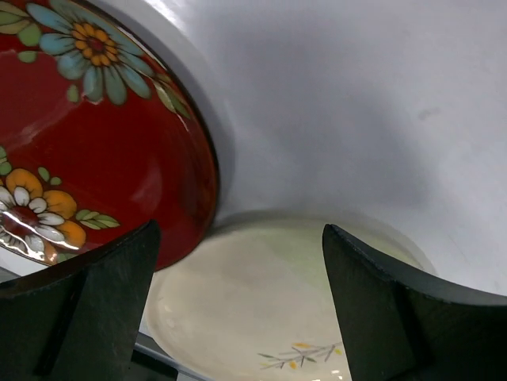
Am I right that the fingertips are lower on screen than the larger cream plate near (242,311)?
No.
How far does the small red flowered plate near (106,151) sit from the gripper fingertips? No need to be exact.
78 mm.
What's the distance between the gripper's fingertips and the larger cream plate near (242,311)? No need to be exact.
104 mm.
